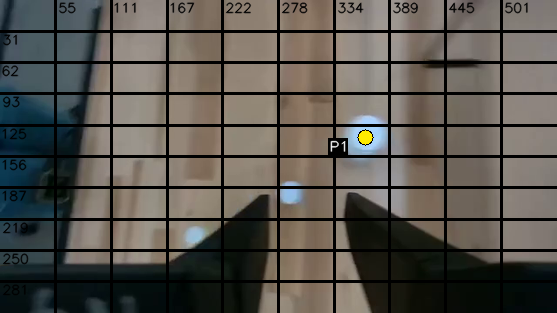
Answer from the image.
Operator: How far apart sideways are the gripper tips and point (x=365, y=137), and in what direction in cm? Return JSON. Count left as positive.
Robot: {"left_cm": -7.8}
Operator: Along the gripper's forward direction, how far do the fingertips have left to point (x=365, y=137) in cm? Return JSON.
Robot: {"answer_cm": 19.6}
